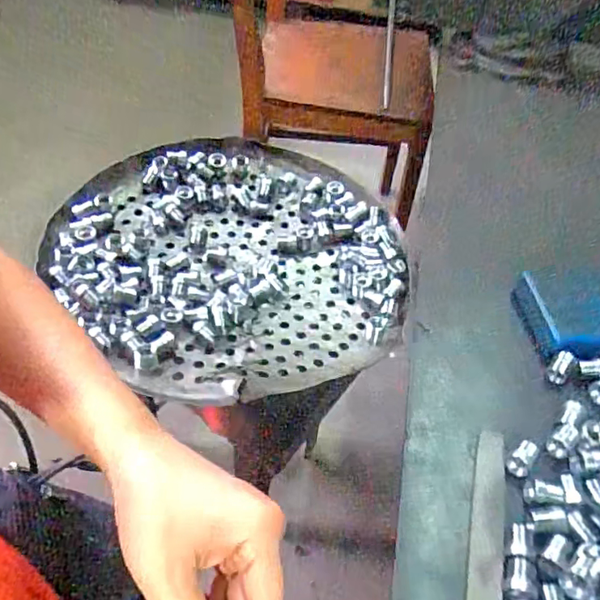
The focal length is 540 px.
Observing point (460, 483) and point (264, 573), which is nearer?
point (264, 573)

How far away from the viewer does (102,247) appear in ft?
1.902

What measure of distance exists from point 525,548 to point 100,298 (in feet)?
1.354

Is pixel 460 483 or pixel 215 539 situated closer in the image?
pixel 215 539

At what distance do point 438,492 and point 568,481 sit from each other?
96mm

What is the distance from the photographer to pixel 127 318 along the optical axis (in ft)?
1.685

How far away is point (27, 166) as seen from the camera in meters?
0.598

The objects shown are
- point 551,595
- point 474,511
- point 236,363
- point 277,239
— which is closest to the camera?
point 551,595

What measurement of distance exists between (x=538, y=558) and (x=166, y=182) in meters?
0.545

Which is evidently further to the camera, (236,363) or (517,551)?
(236,363)

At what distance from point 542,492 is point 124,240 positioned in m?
0.468

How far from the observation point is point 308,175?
0.704 metres

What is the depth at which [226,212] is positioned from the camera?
2.182ft

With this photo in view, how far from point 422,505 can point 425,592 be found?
0.194 feet

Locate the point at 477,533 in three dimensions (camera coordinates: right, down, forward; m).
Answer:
(0.126, 0.165, 0.378)

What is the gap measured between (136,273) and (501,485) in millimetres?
399

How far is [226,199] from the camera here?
2.204 ft

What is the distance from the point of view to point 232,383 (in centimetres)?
48.1

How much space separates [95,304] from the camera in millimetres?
509

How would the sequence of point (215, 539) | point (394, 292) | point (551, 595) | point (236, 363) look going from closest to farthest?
point (215, 539), point (551, 595), point (236, 363), point (394, 292)

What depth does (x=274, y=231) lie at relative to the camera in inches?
25.80

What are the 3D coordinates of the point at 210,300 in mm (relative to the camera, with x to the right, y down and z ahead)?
(-93, 0, 556)

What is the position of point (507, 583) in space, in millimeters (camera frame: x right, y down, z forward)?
(137, 187, 352)
